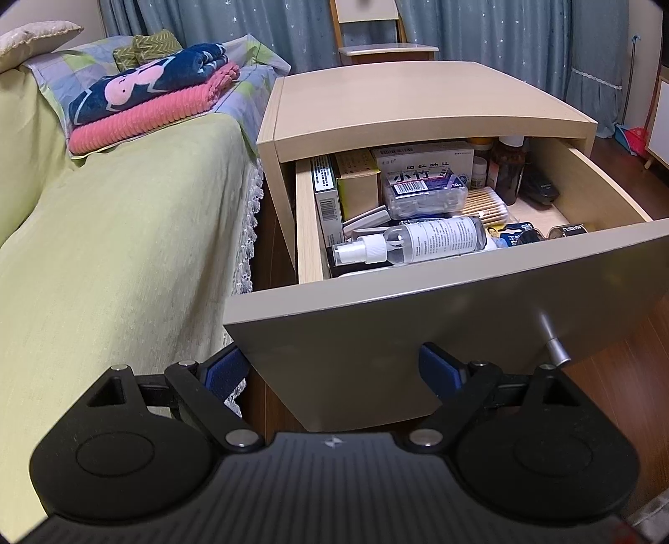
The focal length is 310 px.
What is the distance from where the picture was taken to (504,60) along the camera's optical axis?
1.31m

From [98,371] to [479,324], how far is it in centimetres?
29.9

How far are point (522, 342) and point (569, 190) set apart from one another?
0.29 metres

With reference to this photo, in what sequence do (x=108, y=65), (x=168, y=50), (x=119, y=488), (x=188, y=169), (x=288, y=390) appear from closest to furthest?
(x=119, y=488), (x=288, y=390), (x=188, y=169), (x=108, y=65), (x=168, y=50)

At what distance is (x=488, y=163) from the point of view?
34.4 centimetres

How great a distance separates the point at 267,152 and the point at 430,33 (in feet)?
5.34

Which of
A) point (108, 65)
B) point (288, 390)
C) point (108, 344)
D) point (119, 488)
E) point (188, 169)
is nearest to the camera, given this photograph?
point (119, 488)

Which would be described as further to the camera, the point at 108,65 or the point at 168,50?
the point at 168,50

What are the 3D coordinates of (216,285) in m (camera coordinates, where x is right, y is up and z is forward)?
(-0.187, -0.022, 0.456)

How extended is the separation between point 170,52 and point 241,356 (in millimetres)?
1317

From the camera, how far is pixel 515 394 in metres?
0.08

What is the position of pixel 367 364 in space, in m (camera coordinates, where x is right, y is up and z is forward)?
(0.013, -0.043, 0.138)

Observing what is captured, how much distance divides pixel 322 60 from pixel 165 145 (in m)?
1.20

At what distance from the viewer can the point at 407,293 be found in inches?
4.35

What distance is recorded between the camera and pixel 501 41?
121.7 centimetres

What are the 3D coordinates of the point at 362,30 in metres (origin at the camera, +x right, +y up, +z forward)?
(0.125, 1.232, 1.253)

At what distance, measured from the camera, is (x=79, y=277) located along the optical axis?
291 millimetres

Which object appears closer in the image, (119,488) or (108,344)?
(119,488)

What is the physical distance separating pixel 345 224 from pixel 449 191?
0.11 meters

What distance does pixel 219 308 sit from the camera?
1.543 feet

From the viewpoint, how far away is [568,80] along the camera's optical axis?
4.283 ft

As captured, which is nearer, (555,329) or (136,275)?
(555,329)

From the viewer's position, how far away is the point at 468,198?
1.094ft
